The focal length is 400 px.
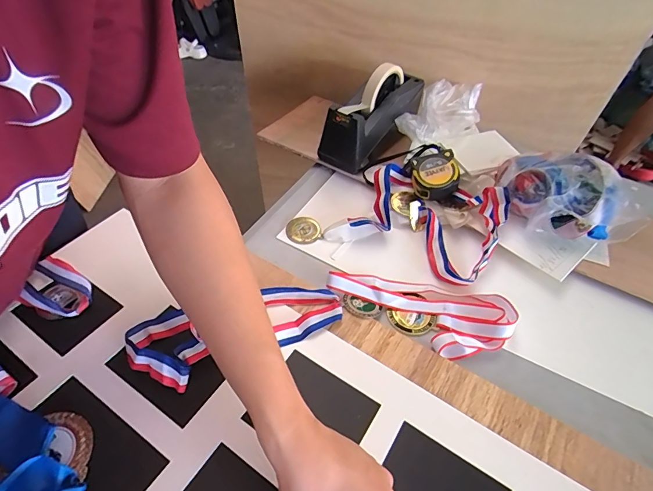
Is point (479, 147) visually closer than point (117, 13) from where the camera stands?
No

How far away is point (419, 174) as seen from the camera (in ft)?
1.943

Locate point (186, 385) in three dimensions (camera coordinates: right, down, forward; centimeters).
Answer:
(-13.9, 13.9, 39.8)

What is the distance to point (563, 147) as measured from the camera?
824mm

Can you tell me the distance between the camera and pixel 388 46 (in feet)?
2.467

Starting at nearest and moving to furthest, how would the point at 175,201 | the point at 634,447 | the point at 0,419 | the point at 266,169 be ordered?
the point at 175,201 → the point at 0,419 → the point at 634,447 → the point at 266,169

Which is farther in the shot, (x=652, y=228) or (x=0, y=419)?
(x=652, y=228)

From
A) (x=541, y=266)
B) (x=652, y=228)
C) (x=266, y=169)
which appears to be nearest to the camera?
(x=541, y=266)

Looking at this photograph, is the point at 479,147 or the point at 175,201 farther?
the point at 479,147

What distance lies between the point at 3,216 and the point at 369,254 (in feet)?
1.304

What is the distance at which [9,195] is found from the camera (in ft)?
0.926

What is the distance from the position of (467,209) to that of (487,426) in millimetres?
289

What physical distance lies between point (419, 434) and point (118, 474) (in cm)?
27.7

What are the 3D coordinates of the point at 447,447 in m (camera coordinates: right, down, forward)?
(0.115, 0.192, 0.381)

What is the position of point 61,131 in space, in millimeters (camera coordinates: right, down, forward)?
(-179, -77, 271)

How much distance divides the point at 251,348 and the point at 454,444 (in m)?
0.224

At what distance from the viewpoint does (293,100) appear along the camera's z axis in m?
0.841

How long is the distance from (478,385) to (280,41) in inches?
27.04

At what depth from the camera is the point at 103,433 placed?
0.373 m

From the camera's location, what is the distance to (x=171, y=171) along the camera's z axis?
0.321 m

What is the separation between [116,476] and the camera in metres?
0.355

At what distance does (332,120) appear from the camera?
59.9cm

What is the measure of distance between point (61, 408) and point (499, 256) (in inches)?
21.12
